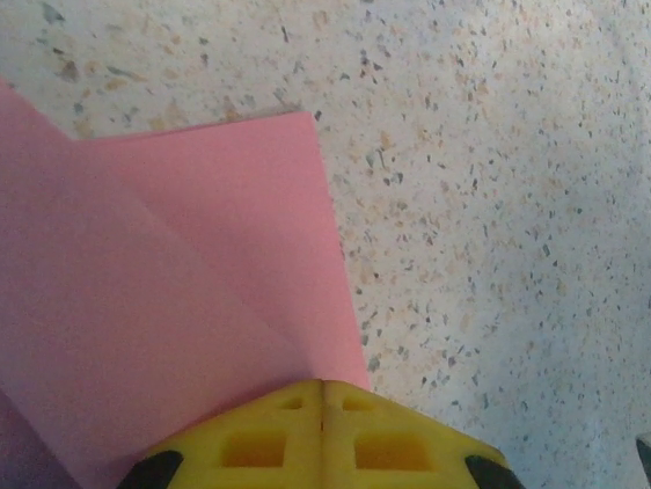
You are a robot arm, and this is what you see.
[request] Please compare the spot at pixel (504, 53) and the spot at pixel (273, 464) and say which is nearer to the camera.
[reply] the spot at pixel (273, 464)
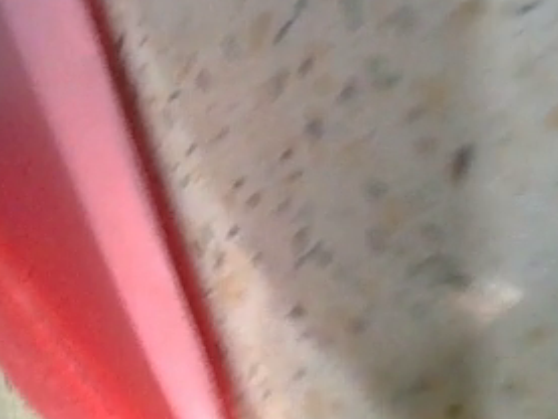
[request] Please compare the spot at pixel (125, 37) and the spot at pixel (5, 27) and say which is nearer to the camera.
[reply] the spot at pixel (125, 37)
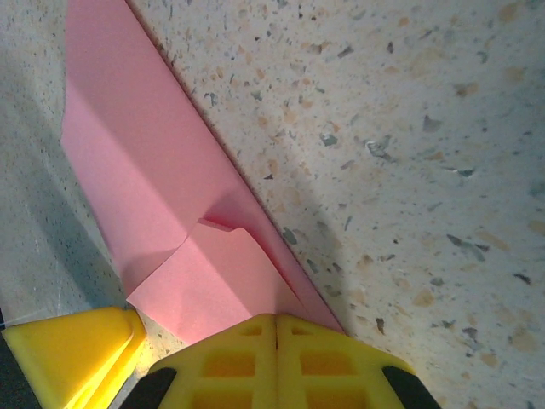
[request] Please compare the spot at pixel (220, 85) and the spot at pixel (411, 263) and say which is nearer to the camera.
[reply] the spot at pixel (411, 263)
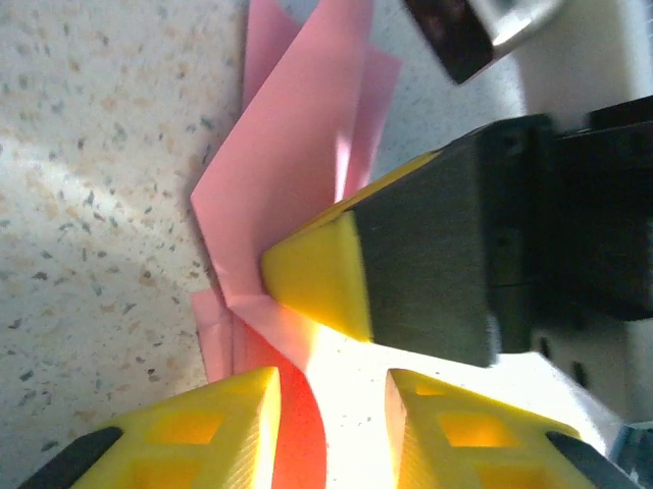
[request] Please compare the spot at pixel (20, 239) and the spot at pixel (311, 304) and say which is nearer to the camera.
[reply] the spot at pixel (20, 239)
